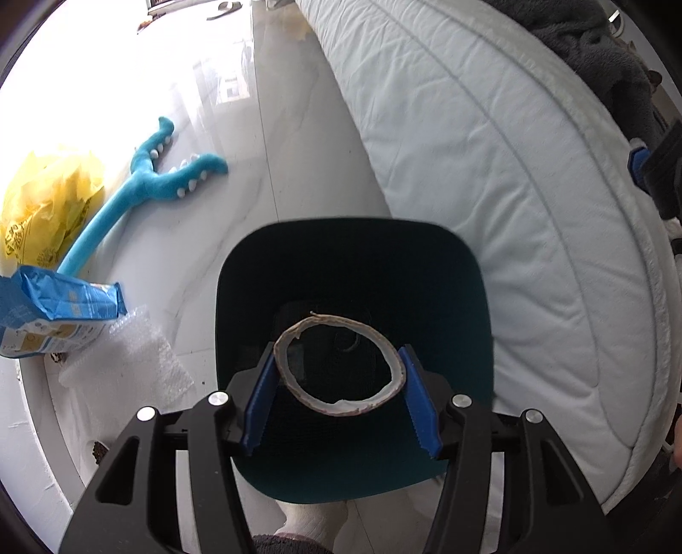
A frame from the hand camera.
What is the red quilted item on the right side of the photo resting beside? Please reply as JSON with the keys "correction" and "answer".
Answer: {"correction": "The quilted item on the right is white, not red.", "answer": "It is beside a dark bin."}
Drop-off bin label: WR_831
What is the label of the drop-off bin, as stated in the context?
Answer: WR_831
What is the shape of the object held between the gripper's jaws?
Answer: An irregular ring
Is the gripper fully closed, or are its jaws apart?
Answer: Open, with the jaws apart
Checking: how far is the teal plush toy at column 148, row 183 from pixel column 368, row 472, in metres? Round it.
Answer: about 0.59 m
